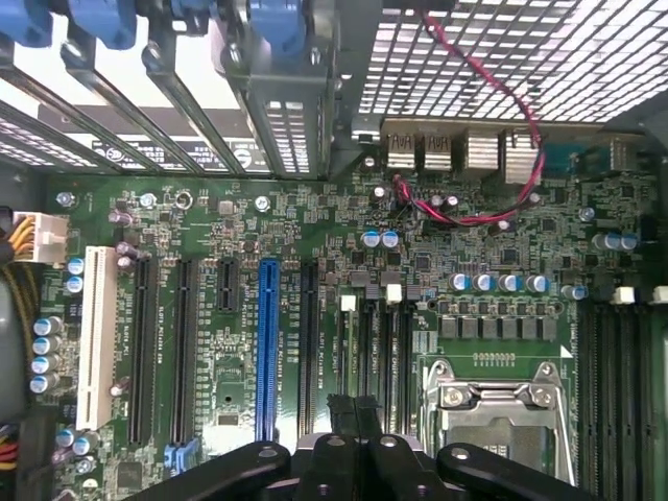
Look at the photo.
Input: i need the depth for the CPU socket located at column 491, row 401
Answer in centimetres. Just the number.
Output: 20.5
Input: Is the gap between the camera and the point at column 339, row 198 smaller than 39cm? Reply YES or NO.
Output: YES
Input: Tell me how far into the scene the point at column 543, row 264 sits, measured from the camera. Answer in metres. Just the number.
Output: 0.217
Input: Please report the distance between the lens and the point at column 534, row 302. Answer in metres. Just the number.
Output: 0.215
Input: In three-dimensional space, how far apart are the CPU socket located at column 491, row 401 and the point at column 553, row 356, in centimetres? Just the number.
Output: 4.3
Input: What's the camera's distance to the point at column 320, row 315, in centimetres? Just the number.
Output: 21.1
